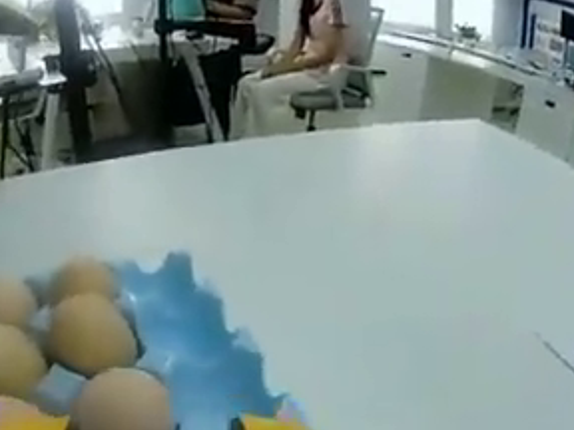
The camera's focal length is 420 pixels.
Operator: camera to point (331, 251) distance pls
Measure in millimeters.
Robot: 353 millimeters
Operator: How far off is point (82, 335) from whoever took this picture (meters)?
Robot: 0.17 meters
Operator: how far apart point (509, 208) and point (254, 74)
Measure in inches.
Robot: 73 inches
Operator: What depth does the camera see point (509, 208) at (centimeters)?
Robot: 49 centimeters
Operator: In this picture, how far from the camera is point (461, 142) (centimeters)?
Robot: 72 centimeters
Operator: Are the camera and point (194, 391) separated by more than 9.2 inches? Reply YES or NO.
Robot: NO
